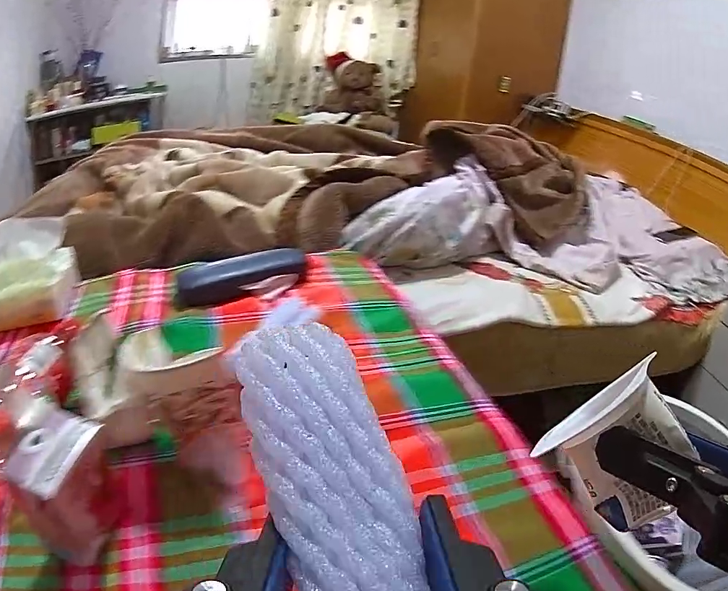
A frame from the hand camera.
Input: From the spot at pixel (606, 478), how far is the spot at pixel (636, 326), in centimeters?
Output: 83.3 cm
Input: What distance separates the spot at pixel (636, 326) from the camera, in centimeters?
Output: 83.0 cm
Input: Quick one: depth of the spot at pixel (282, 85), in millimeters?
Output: 2396 mm
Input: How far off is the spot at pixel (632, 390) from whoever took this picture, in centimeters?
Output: 14.5 cm
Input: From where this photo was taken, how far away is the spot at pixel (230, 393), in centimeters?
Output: 22.9 cm
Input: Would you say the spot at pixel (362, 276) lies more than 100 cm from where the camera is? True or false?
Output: false
